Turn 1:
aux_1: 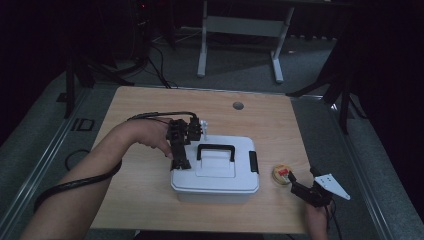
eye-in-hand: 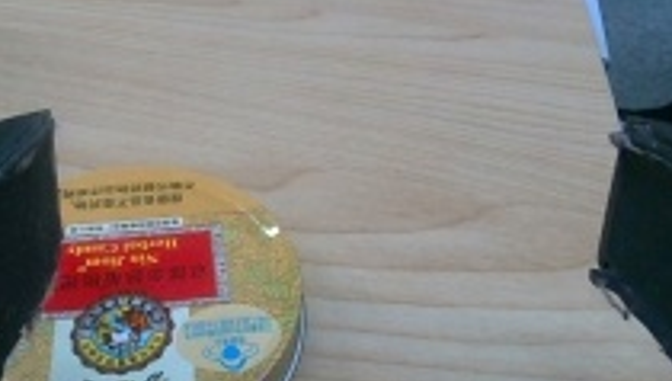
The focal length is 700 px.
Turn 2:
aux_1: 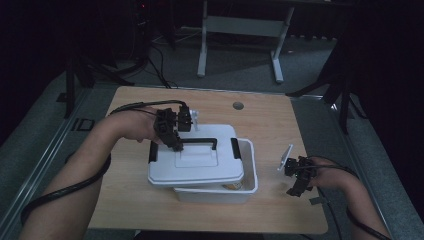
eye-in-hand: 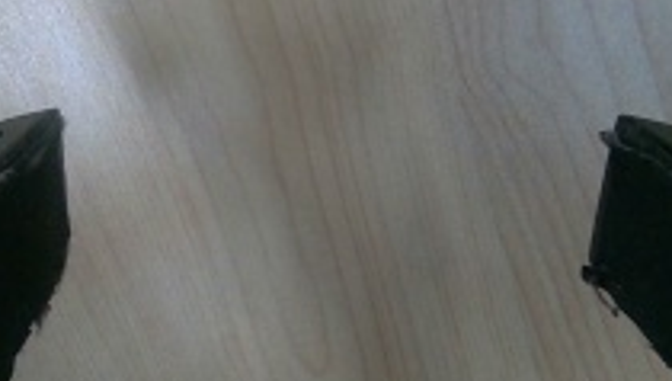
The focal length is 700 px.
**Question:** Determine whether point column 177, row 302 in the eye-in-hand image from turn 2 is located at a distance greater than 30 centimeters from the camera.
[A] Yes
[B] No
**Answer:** [B]

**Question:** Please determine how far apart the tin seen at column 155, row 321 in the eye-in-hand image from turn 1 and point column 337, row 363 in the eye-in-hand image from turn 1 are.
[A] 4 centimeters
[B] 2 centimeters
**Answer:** [A]

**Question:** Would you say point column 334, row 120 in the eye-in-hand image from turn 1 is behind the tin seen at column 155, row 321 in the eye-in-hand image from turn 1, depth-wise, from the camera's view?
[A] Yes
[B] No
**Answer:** [A]

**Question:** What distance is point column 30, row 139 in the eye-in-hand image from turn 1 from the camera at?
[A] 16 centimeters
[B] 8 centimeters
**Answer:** [B]

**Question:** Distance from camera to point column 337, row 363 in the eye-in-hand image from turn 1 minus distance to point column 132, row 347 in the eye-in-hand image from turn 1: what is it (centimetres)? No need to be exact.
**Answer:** 3 centimeters

